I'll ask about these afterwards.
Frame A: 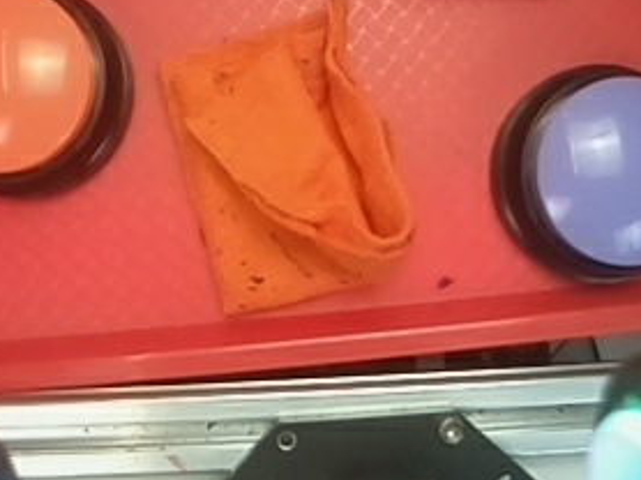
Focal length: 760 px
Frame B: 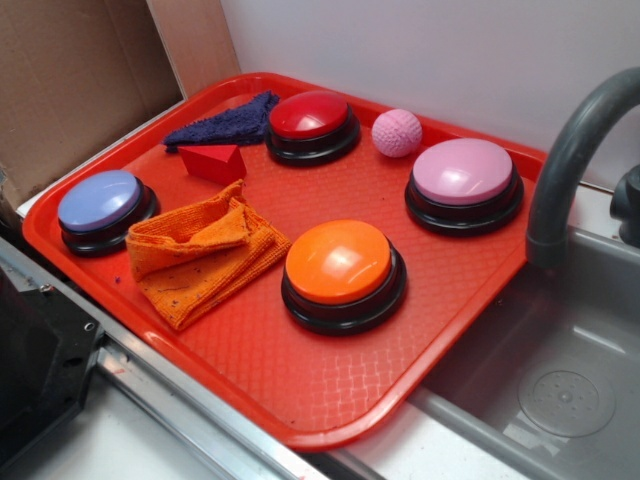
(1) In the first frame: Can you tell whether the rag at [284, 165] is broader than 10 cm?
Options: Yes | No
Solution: No
